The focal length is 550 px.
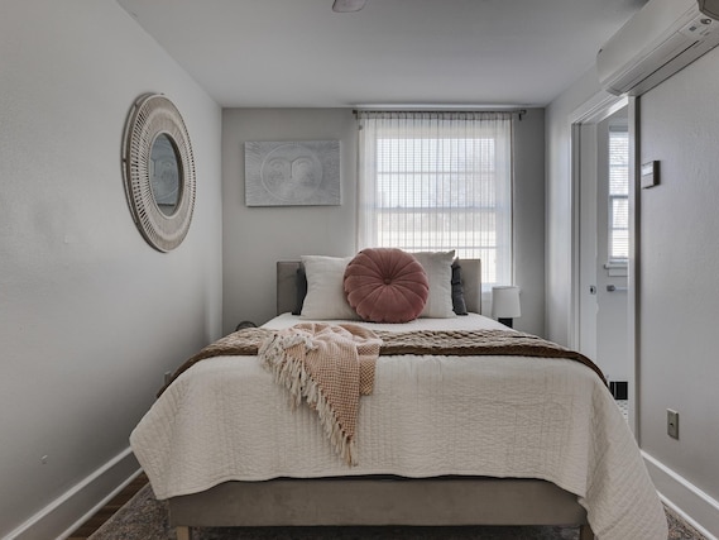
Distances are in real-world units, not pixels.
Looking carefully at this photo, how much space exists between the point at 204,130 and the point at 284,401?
2750 mm

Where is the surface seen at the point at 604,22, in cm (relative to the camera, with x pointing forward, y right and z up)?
(280, 126, 127)

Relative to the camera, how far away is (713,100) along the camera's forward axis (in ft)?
7.03

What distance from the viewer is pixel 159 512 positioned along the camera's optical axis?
92.3 inches

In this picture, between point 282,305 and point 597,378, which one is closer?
point 597,378

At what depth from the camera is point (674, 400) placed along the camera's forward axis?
95.6 inches

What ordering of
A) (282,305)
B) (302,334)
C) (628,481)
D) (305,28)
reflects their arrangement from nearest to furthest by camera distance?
1. (628,481)
2. (302,334)
3. (305,28)
4. (282,305)

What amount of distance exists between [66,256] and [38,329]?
0.33 metres

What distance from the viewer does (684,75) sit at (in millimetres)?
2343

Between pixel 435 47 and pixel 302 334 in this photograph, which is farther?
pixel 435 47

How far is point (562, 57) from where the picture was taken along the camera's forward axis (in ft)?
10.9

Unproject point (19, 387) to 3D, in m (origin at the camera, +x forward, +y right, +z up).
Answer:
(1.94, -1.19, -0.41)

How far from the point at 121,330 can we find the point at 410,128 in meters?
2.73

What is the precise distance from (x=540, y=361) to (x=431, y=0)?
1748 mm

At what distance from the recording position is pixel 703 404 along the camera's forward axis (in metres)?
2.21

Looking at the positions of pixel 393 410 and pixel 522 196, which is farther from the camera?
pixel 522 196

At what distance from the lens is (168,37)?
3.06 meters

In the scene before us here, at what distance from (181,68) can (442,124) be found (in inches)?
79.2

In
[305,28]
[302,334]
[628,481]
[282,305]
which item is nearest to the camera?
[628,481]

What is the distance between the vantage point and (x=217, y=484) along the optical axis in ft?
6.13

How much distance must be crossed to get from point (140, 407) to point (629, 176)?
282 centimetres

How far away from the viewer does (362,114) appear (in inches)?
175

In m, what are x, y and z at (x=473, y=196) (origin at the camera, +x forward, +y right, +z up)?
(4.43, 0.92, 0.59)
